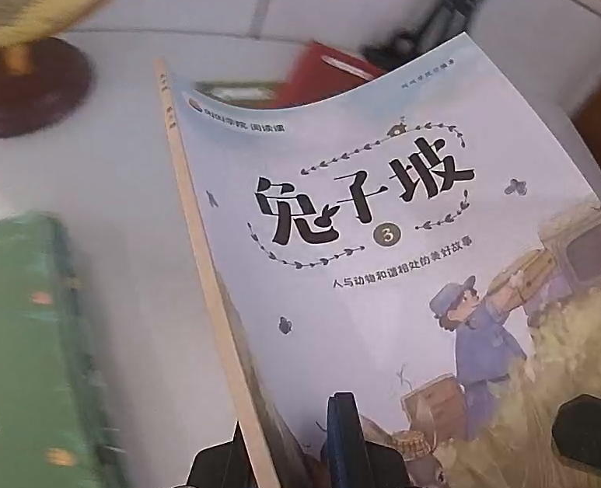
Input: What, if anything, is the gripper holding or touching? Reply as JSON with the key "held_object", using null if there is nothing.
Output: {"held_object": "picture book"}
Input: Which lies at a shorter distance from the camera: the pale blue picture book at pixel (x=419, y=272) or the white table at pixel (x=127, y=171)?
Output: Of the pale blue picture book at pixel (x=419, y=272) and the white table at pixel (x=127, y=171), the one in front from the camera's view is the pale blue picture book.
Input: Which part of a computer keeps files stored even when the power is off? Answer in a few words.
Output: The storage drive
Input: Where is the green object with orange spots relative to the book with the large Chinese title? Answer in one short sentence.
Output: The green object is to the left of the book.
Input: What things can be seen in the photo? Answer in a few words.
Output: Picture book, red item, green object, round brown base, white table, gripper
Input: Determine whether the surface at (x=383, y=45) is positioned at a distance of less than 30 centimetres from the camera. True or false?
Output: false
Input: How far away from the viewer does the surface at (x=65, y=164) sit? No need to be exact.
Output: Relative to the camera, the surface at (x=65, y=164) sits at a depth of 34 centimetres.
